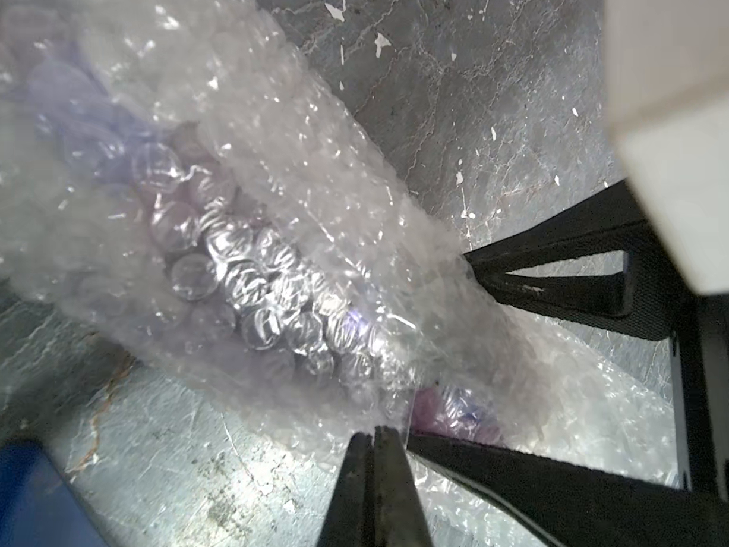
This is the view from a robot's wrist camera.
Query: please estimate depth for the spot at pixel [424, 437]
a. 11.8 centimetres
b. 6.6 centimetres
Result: a.
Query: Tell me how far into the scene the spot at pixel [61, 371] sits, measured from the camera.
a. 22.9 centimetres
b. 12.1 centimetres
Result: b.
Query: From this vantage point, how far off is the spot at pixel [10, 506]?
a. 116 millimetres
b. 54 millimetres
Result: a.
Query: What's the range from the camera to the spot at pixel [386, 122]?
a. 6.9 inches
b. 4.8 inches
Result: a.
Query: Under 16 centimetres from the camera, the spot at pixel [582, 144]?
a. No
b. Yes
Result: a.
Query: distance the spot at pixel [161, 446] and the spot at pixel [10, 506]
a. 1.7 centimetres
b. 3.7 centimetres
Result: b.
